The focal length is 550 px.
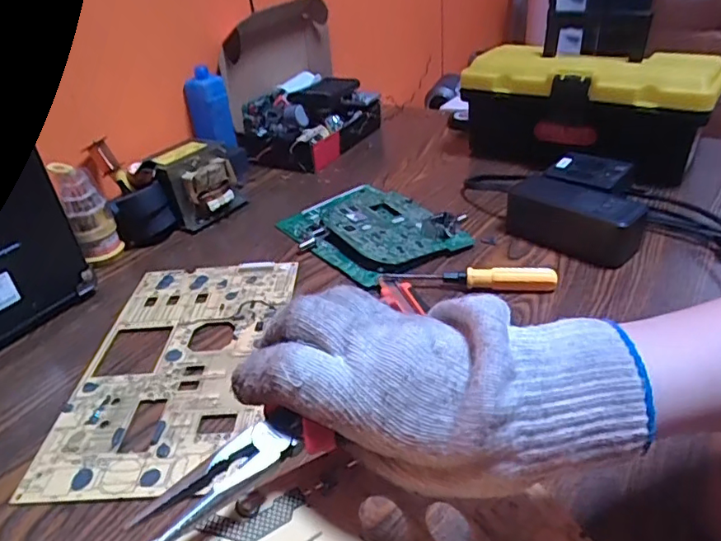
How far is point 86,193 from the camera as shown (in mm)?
601

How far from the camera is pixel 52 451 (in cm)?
40.3

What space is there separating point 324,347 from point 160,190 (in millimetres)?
495

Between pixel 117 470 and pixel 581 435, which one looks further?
pixel 117 470

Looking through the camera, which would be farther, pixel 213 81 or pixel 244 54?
pixel 244 54

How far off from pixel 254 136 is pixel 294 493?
2.156ft

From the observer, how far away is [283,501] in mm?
231

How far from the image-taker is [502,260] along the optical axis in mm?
560

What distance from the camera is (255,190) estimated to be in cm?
77.8

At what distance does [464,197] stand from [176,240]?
1.179 feet

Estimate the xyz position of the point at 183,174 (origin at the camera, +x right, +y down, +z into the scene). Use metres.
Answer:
(-0.212, -0.115, 0.660)

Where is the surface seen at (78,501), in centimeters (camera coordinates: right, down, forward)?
(-18.8, 15.4, 36.8)

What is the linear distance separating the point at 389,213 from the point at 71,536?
0.445 m

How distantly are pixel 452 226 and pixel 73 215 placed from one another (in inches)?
15.97

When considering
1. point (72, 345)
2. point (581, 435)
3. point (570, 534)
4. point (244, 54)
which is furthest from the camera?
point (244, 54)

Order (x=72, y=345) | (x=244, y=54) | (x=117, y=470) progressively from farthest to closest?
(x=244, y=54) → (x=72, y=345) → (x=117, y=470)

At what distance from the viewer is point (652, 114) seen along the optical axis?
1.933 ft

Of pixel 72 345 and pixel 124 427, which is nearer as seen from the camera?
pixel 124 427

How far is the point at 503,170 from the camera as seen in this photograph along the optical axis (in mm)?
685

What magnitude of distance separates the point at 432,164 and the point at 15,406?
0.568 meters

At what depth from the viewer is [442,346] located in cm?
22.1

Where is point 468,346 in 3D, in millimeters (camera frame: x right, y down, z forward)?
(43, 30, 220)

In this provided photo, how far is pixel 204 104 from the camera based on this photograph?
28.63 inches
